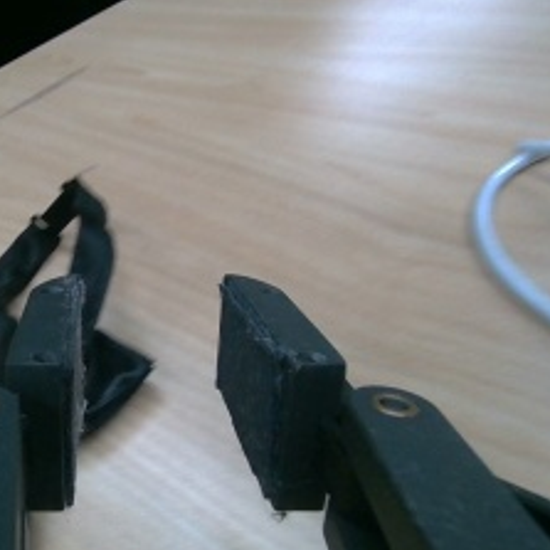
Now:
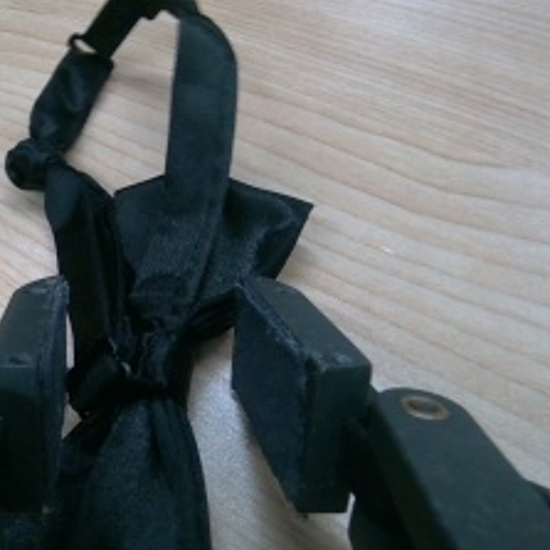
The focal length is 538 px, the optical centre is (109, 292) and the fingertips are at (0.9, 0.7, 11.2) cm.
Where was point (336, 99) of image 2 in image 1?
[189, 270]
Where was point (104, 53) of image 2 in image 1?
[55, 230]
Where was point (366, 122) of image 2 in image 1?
[206, 287]
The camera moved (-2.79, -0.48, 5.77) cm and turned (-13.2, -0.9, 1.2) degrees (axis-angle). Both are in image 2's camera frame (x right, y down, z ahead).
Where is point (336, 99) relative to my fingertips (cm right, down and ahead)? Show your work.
In image 1: (189, 270)
Lens distortion: small
Without the rotation = (189, 270) rotated by (13.2, 0.9, -1.2) degrees = (199, 140)
Parallax in x = 199 - 336 = -137 px
Pixels from centre = 199 - 109 = 90 px
Depth = (focal length * move right - pixels from centre * move ahead) / parallax = (538 * (-2.79) - 90 * 5.77) / (-137) = (-1501.02 - 519.3) / (-137) = -2020.32 / (-137) = 14.7 cm
Right of the camera = (x - centre x) * depth / focal length = (336 - 109) * 14.7 / 538 = 6.2 cm
Down from the camera = (y - centre y) * depth / focal length = (99 - 292) * 14.7 / 538 = -5.3 cm
Offset = (right, down, depth) - fingertips = (6.2, -5.3, 14.7) - (0.9, 0.7, 11.2) = (5.3, -6.0, 3.5) cm
Between the fingers? no
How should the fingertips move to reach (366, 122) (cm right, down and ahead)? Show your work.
In image 1: (206, 287)
Lens distortion: small
Without the rotation = (206, 287) rotated by (13.2, 0.9, -1.2) degrees = (216, 158)
Parallax in x = 216 - 366 = -150 px
Pixels from centre = 216 - 109 = 107 px
Depth = (focal length * move right - pixels from centre * move ahead) / parallax = (538 * (-2.79) - 107 * 5.77) / (-150) = (-1501.02 - 617.39) / (-150) = -2118.41 / (-150) = 14.1 cm
Right of the camera = (x - centre x) * depth / focal length = (366 - 109) * 14.1 / 538 = 6.7 cm
Down from the camera = (y - centre y) * depth / focal length = (122 - 292) * 14.1 / 538 = -4.5 cm
Offset = (right, down, depth) - fingertips = (6.7, -4.5, 14.1) - (0.9, 0.7, 11.2) = (5.8, -5.2, 2.9) cm
Between the fingers? no
